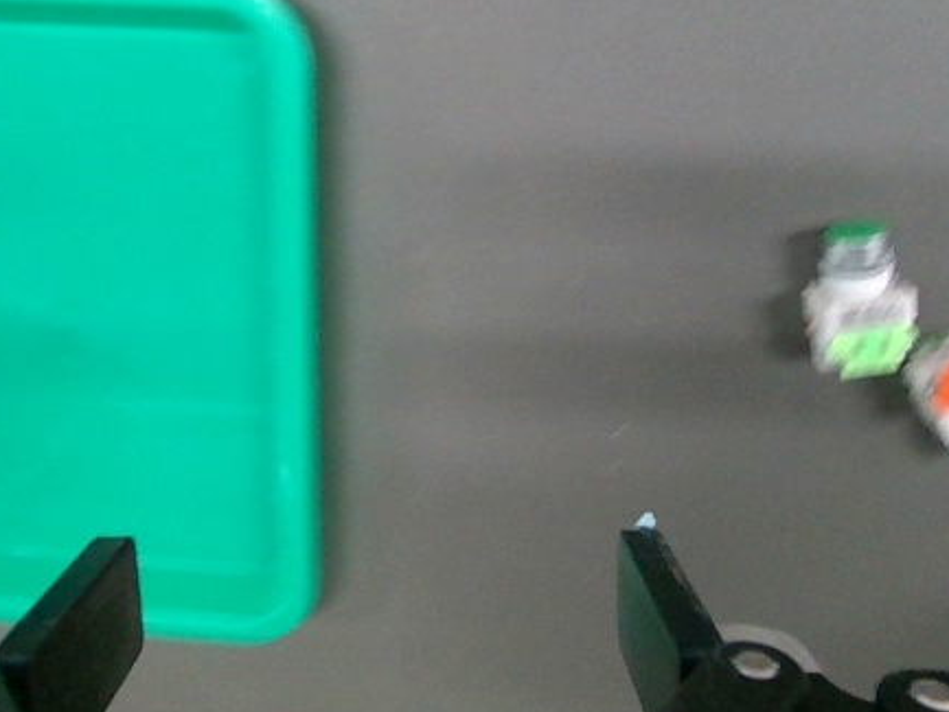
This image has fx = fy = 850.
Operator: State the distance between the gripper fingertips and the green plastic tray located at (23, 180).
1: 14.6 cm 2: 32.0 cm
Robot: 2
